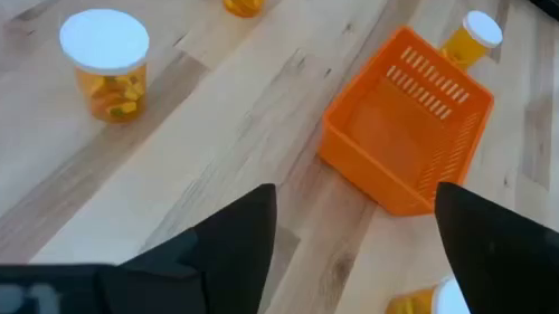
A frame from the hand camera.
Query: For the fingers to point straight at the white cap at pixel (104, 36), how much horizontal and vertical travel is needed? No need to be exact.
Result: 14 centimeters left, then 4 centimeters up.
Query: Looking at this frame, how far are the fingertips from the orange basket at pixel (407, 115)? No need to be exact.
Result: 27 centimeters.
Query: In the direction the gripper is pointing, how far off is the white cap at pixel (104, 36)? No need to be exact.
Result: 12 centimeters.
